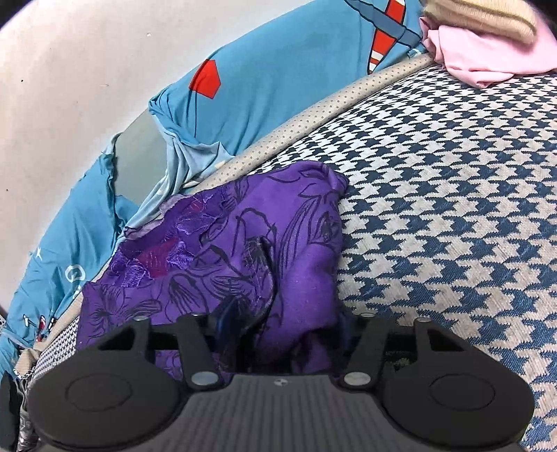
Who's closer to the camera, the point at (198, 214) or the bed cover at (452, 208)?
the bed cover at (452, 208)
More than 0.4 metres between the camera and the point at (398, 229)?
no
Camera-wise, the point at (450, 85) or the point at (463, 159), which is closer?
the point at (463, 159)
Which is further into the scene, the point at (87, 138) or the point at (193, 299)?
the point at (87, 138)
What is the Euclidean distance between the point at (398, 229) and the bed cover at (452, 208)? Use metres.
approximately 0.043 metres
